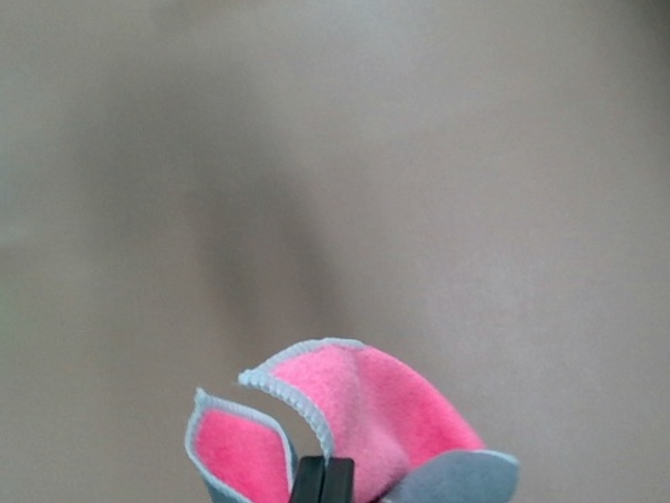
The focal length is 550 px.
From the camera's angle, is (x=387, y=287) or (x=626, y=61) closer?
(x=387, y=287)

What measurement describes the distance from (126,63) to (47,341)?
0.376 m

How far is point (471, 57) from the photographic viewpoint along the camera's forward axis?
2.148 ft

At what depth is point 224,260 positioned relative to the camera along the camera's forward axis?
2.011 ft

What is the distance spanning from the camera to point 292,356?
0.186m

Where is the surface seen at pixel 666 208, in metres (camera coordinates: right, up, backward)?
(0.334, 0.043, -0.539)

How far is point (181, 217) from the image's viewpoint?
2.119 ft

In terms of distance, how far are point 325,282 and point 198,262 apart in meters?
0.147

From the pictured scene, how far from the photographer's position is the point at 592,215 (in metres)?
0.551

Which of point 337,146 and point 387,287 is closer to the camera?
point 387,287

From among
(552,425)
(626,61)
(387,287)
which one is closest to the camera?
(552,425)

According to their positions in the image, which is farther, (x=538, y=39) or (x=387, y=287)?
(x=538, y=39)

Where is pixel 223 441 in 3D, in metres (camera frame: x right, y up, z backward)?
(-0.035, -0.060, -0.171)

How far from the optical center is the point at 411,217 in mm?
589

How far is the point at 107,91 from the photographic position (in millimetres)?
744

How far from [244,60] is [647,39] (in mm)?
479

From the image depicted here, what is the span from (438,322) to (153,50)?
52.4 centimetres

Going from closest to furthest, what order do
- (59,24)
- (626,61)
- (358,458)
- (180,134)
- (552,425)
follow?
(358,458)
(552,425)
(626,61)
(180,134)
(59,24)

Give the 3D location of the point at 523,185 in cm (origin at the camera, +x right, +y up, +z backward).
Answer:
(20.0, 6.9, -57.9)

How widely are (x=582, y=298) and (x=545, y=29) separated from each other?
0.333 m

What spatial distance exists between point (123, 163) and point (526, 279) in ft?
1.617

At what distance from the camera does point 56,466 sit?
0.560m

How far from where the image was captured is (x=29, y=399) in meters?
0.597
